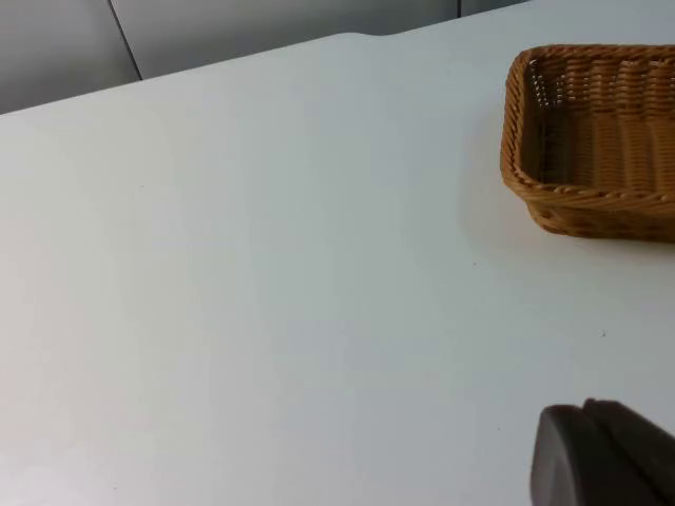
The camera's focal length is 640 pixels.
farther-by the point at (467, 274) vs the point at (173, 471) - 78 mm
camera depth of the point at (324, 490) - 403 mm
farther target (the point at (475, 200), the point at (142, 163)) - the point at (142, 163)
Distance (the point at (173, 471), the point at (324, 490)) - 101 mm
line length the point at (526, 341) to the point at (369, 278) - 128 mm
